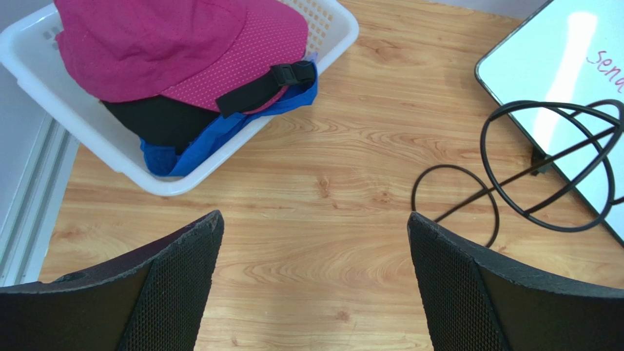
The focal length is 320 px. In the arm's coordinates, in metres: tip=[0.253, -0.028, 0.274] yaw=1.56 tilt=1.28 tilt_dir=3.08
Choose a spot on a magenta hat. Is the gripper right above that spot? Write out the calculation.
Magenta hat: pixel (178, 49)
Where the gripper would land: (276, 275)
Error right in the image ≈ -0.114 m
Error up in the image ≈ 0.183 m
Image right, in the arm's axes = (cos(yaw), sin(yaw)) = (cos(1.56), sin(1.56)) = (0.011, 1.000)
Image up, in the arm's axes = (-sin(yaw), cos(yaw)) = (-1.000, 0.011)
Move = error right × image right + error up × image up = -0.114 × (0.011, 1.000) + 0.183 × (-1.000, 0.011) = (-0.184, -0.112) m
Goal = tip + move = (0.253, -0.028) + (-0.184, -0.112) = (0.069, -0.140) m
Length of the move = √((-0.184)² + (-0.112)²) = 0.215 m
Lined up (within 0.02 m)? 0.215 ≥ 0.02, so no
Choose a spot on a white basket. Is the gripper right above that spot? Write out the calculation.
White basket: pixel (29, 48)
Where the gripper would land: (276, 275)
Error right in the image ≈ -0.284 m
Error up in the image ≈ 0.215 m
Image right, in the arm's axes = (cos(yaw), sin(yaw)) = (cos(1.56), sin(1.56)) = (0.011, 1.000)
Image up, in the arm's axes = (-sin(yaw), cos(yaw)) = (-1.000, 0.011)
Move = error right × image right + error up × image up = -0.284 × (0.011, 1.000) + 0.215 × (-1.000, 0.011) = (-0.218, -0.282) m
Goal = tip + move = (0.253, -0.028) + (-0.218, -0.282) = (0.035, -0.310) m
Length of the move = √((-0.218)² + (-0.282)²) = 0.356 m
Lined up (within 0.02 m)? 0.356 ≥ 0.02, so no
